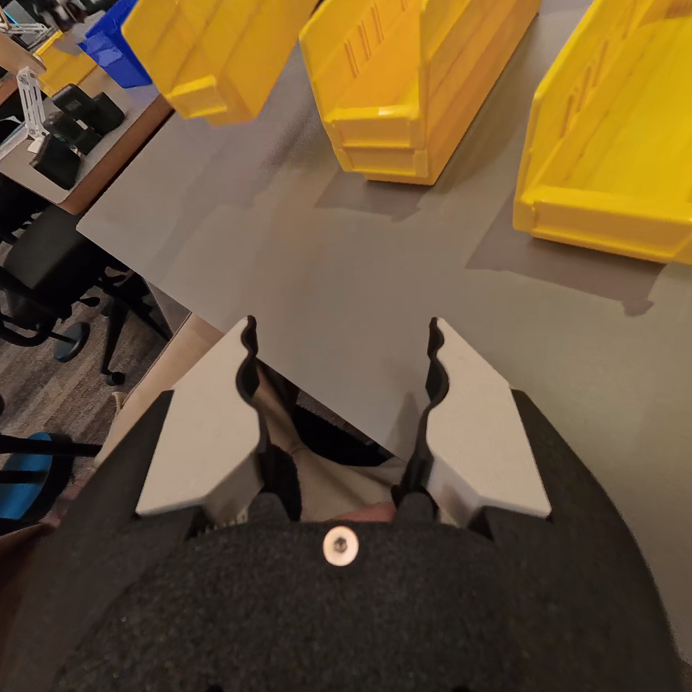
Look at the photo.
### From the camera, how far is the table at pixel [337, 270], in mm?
287 mm

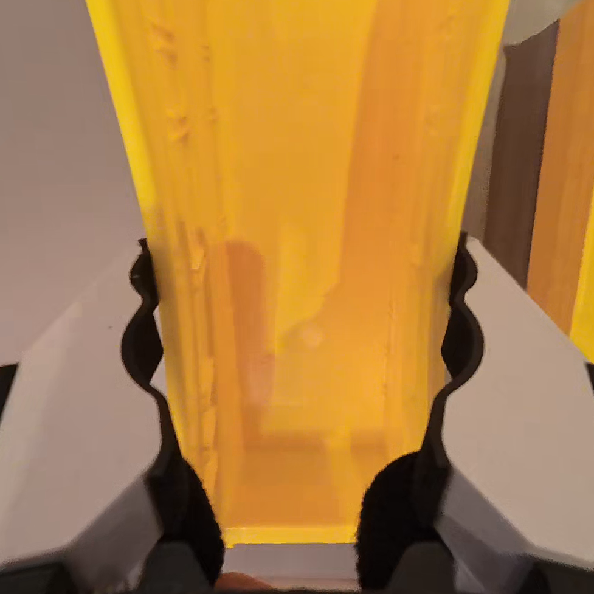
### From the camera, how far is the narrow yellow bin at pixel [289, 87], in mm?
202 mm

